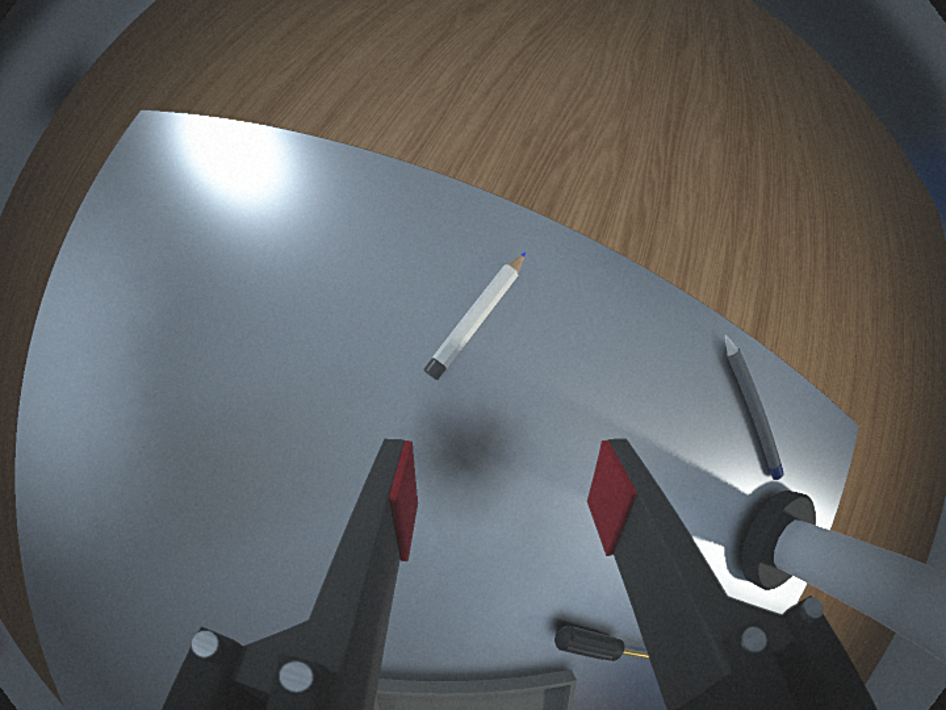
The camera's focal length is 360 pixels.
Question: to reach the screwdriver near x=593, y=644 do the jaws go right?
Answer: yes

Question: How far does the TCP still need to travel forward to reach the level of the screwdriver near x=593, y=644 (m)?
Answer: That'd be 0.023 metres.

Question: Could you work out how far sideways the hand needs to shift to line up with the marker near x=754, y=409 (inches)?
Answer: It's 8.1 inches to the right.

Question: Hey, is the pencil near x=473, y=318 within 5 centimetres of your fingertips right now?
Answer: no

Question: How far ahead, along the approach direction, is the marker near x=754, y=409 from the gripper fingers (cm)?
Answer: 10.9 centimetres along the approach axis.

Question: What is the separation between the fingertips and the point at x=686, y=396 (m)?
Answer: The point at x=686, y=396 is 0.190 metres away.

